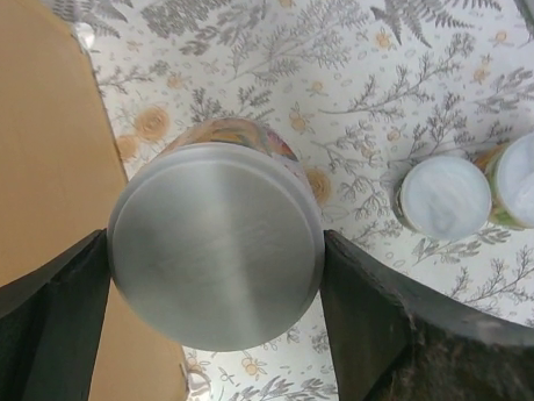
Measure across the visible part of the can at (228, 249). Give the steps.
Physical size ≈ 6.4 cm
Edge pixels: (154, 159), (291, 326)
Apparent size = sqrt((291 - 154)^2 + (326 - 159)^2) = 216 px
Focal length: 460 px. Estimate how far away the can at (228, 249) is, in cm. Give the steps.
Depth = focal length * physical size / apparent size = 460 * 6.4 / 216 = 13.6 cm
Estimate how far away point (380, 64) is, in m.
0.450
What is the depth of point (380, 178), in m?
0.442
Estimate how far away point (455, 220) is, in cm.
36.0
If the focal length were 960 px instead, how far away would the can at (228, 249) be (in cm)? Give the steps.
Depth = focal length * physical size / apparent size = 960 * 6.4 / 216 = 28.4 cm
